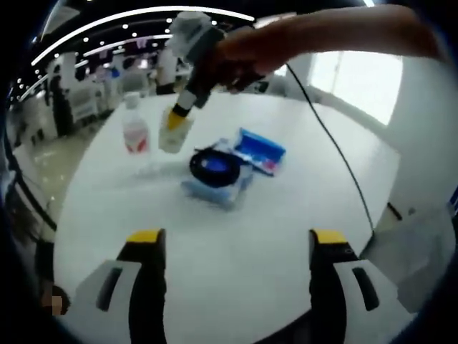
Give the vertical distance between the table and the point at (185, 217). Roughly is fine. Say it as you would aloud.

zero centimetres

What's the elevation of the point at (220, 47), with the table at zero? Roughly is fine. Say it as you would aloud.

twenty-five centimetres

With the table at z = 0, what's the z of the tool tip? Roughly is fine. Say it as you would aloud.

ten centimetres

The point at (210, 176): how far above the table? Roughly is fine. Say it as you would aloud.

two centimetres

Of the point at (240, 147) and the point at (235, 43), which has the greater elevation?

the point at (235, 43)

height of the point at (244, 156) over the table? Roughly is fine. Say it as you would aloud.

two centimetres

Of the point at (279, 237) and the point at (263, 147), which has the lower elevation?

the point at (279, 237)

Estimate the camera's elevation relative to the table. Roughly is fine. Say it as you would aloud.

twenty-two centimetres

